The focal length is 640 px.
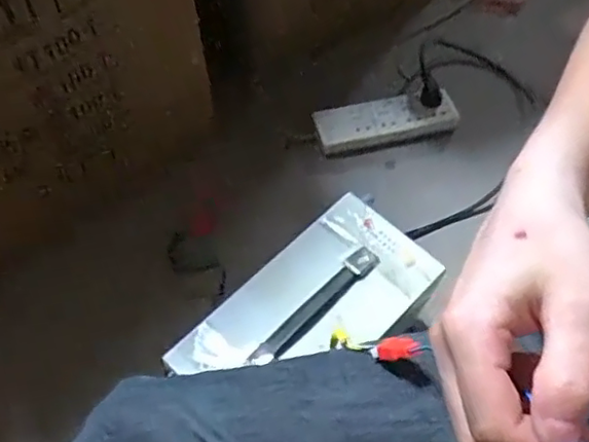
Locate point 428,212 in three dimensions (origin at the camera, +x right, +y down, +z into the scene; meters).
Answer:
(0.199, -0.013, 0.959)

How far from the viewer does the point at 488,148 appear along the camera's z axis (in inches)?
41.06

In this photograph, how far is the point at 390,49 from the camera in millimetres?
1202

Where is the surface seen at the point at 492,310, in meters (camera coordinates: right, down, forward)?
(0.066, 0.030, 0.216)

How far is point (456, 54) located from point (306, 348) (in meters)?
0.714

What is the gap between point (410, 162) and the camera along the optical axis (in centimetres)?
102.3

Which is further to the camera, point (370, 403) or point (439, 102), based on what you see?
point (439, 102)

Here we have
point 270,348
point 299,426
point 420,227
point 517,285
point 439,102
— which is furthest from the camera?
point 439,102

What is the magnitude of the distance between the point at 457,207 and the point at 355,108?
227 millimetres

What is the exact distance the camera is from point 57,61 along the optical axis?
68.1 cm

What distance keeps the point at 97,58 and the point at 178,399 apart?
1.456ft

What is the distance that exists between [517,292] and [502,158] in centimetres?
86.1

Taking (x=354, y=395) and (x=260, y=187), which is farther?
(x=260, y=187)

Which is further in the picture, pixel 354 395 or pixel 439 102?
pixel 439 102

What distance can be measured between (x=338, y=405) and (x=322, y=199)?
2.055 feet

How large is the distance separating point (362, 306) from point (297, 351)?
86mm

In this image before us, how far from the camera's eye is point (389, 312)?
2.301ft

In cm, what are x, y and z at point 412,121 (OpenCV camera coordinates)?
(19.0, -16.0, 103.6)

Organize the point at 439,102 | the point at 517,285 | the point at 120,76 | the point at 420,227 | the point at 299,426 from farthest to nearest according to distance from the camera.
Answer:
the point at 439,102 > the point at 420,227 > the point at 120,76 > the point at 299,426 > the point at 517,285

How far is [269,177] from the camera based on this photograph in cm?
98.5

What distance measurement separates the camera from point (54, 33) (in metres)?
0.634

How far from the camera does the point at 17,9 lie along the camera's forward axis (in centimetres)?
57.7

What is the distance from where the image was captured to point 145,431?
1.292ft
